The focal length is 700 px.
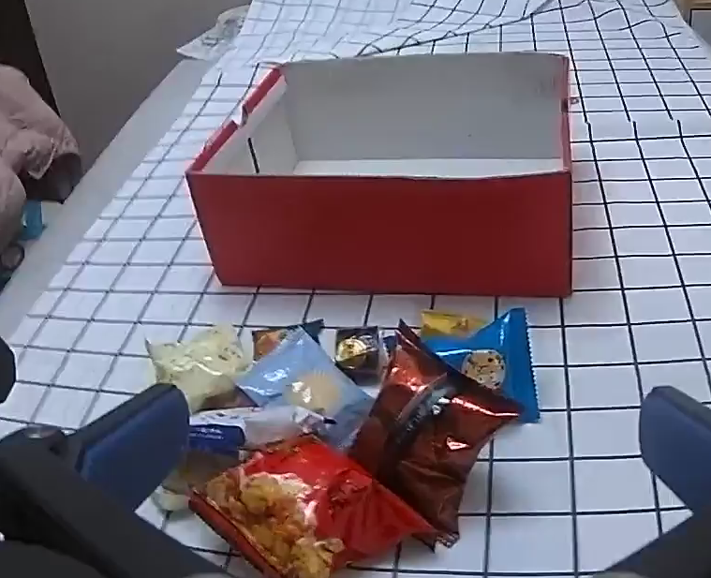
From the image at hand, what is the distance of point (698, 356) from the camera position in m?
0.42

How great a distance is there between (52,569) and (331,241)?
0.45m

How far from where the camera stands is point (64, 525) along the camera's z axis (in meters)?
0.07

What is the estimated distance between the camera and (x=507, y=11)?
971 mm

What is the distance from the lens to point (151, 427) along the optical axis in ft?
0.40

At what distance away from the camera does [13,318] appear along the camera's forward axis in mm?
576

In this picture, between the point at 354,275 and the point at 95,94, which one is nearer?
the point at 354,275

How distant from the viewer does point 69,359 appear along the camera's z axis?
0.52 meters

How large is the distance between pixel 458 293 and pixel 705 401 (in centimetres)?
19.7

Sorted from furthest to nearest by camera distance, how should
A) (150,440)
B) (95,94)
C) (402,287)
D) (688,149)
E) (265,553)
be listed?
(95,94) > (688,149) > (402,287) > (265,553) > (150,440)

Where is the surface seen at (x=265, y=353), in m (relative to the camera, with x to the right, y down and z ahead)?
(-0.063, 0.045, 0.483)

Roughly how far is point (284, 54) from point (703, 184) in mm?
632

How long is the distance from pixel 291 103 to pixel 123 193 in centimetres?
21.1

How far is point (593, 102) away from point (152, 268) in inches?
19.52

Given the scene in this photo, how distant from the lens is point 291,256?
0.53 m

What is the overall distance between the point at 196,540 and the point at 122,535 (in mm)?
342

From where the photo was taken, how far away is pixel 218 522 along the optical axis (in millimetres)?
342

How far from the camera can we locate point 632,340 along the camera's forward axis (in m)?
0.45

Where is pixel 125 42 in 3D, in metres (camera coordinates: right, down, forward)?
(-0.499, -0.511, 1.364)

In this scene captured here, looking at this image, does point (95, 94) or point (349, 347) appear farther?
point (95, 94)

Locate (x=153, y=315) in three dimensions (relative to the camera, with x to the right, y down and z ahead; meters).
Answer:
(-0.165, 0.023, 0.553)

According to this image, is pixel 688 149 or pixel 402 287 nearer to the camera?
pixel 402 287

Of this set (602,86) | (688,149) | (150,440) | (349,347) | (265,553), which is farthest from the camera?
(602,86)
